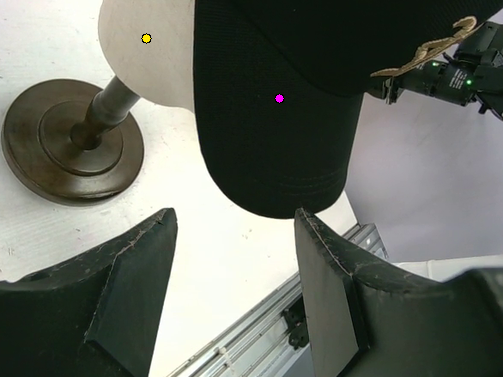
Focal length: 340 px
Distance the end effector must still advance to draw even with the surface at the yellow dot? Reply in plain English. Still 9.9cm.
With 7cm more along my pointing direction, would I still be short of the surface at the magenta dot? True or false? false
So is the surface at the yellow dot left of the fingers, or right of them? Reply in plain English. I'm going with left.
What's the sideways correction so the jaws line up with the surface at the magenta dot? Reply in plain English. For the surface at the magenta dot: 2.0cm right.
